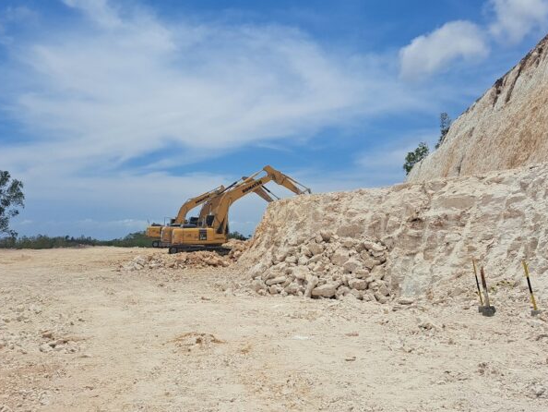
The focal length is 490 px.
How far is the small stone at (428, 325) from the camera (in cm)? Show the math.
Edge pixels: (417, 325), (437, 326)
True size ≈ 29.2 cm
Size in pixels = √((437 - 417)² + (326 - 325)²) = 20 px
Distance from the camera = focal length · true size / size in pixels = 490 · 29.2 / 20 = 715.4 cm
